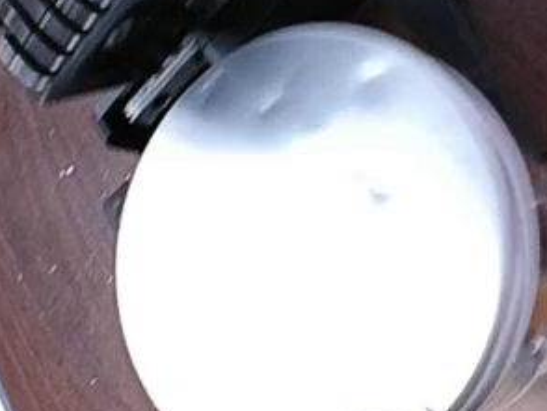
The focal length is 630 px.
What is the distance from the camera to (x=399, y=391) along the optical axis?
95mm

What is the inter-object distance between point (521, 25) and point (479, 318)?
5.40 inches

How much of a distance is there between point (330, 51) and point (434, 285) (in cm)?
4.6

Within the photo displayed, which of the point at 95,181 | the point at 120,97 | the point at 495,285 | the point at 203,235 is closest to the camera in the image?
the point at 495,285

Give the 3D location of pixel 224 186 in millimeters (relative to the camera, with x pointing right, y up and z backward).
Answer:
(-9, 3, -118)

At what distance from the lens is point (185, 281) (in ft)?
0.399

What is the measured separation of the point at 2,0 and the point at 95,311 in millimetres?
210

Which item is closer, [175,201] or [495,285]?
[495,285]

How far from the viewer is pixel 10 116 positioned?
37.2 cm

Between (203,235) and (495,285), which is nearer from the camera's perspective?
(495,285)

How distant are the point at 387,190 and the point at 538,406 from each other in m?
0.113

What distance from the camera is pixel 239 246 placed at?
115 millimetres

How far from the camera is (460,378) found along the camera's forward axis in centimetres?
9.0

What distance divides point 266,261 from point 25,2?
0.207 ft

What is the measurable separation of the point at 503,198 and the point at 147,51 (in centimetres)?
8.9

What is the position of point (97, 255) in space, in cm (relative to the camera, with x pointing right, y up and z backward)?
(-8.4, -2.5, -29.7)

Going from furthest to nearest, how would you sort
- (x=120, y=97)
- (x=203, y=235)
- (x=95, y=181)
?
(x=95, y=181) > (x=120, y=97) > (x=203, y=235)

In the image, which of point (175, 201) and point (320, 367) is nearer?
point (320, 367)

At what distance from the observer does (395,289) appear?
97mm

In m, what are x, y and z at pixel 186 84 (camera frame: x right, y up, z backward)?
(-0.027, 0.036, -0.188)

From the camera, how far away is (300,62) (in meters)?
0.113

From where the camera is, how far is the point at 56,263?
12.48 inches

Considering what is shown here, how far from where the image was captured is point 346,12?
196 mm
